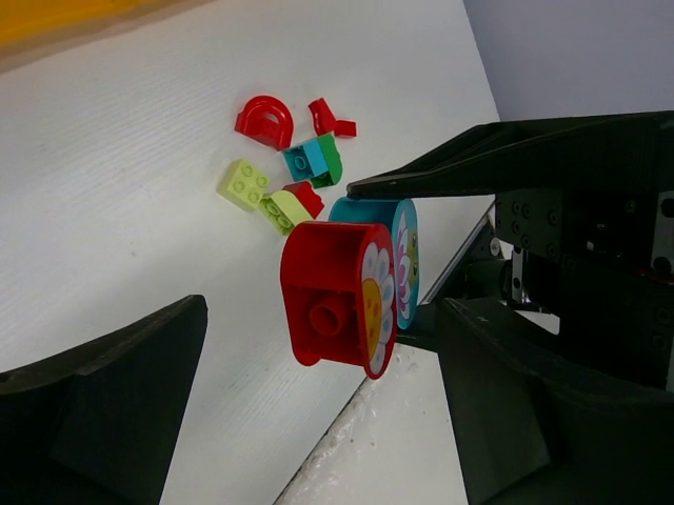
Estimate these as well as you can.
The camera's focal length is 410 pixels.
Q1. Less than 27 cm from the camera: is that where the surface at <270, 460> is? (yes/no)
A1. no

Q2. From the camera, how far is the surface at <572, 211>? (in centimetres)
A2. 17.1 cm

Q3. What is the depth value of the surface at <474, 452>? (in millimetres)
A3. 106 mm

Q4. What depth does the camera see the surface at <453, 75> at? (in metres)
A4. 0.587 m

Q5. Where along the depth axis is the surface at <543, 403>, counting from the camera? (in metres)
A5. 0.071 m

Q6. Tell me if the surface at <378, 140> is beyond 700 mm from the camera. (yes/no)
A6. no

